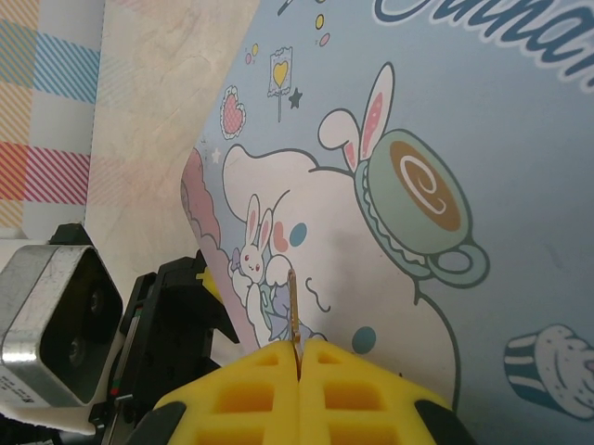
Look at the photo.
Q1. How far is the point at (121, 413) away from the key seen at (294, 311)?
A1. 3.9 inches

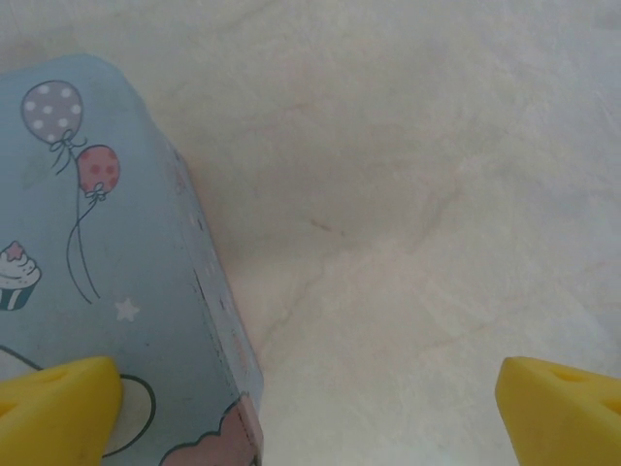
Q2. How far is the point at (286, 340) away from the pale-blue tin seen at (86, 242)?
A2. 4.0 inches

